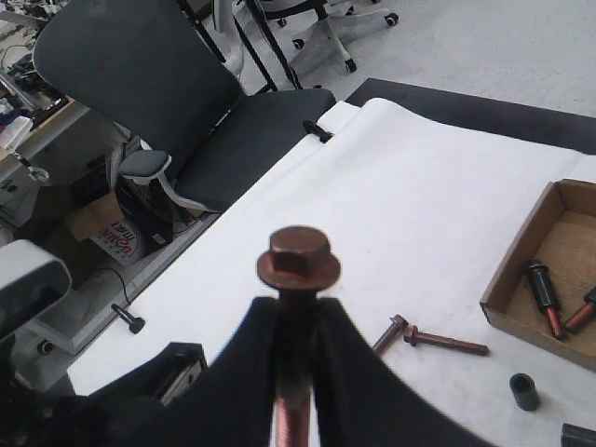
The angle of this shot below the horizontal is 41 degrees.
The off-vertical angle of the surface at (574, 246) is 89 degrees.
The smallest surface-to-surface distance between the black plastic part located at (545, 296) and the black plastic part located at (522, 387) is 0.068m.
